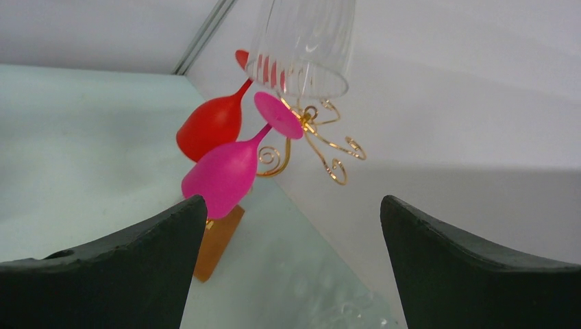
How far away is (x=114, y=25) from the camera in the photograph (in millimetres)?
678

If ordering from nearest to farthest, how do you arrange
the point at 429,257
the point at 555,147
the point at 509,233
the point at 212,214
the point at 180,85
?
the point at 429,257 < the point at 212,214 < the point at 555,147 < the point at 509,233 < the point at 180,85

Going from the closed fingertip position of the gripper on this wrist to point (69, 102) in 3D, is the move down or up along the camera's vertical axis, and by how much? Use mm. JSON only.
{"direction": "up", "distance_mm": 141}

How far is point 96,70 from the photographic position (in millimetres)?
686

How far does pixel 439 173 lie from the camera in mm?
774

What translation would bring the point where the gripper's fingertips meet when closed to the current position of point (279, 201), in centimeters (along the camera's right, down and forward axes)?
(-3.8, 9.1, 72.4)

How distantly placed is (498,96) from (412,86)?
19.3cm

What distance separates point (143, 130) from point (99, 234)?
0.934 feet

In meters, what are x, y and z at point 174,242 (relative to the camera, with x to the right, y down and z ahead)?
(-0.044, 0.029, 0.110)

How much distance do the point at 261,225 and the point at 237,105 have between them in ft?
1.30

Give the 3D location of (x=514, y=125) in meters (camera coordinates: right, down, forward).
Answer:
(0.522, -0.092, 0.688)

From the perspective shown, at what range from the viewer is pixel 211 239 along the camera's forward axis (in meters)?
0.58

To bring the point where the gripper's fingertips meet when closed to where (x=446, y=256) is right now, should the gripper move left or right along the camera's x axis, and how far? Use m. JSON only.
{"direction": "right", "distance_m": 0.044}

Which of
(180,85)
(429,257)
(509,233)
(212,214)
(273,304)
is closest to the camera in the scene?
(429,257)

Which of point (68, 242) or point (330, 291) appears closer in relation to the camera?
point (68, 242)

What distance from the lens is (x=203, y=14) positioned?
2.827 ft

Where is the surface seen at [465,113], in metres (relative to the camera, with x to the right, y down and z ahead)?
(0.423, -0.126, 0.718)

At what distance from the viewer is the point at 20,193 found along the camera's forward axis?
1.370 feet

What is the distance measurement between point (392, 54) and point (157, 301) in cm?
78.7

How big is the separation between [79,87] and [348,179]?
0.70 meters

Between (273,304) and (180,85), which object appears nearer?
(273,304)

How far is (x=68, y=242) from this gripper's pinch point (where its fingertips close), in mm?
431

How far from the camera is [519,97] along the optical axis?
2.200 ft

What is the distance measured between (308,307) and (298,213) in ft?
0.96

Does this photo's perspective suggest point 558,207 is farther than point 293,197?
No

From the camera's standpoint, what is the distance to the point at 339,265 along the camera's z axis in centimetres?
87.2

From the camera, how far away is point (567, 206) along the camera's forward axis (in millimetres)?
688
